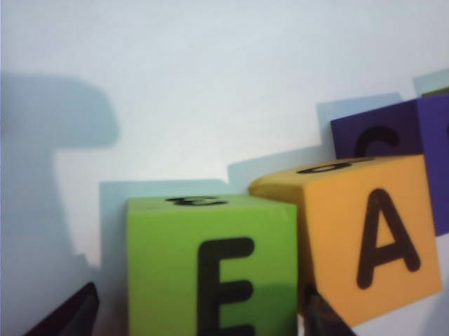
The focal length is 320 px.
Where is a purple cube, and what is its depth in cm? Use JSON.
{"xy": [412, 126], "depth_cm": 11.4}
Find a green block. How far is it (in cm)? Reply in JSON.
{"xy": [212, 264], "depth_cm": 8.9}
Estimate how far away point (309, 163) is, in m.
0.156
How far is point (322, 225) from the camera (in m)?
0.100
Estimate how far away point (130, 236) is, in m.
0.082
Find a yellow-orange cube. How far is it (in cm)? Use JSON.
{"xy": [367, 245], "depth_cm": 10.5}
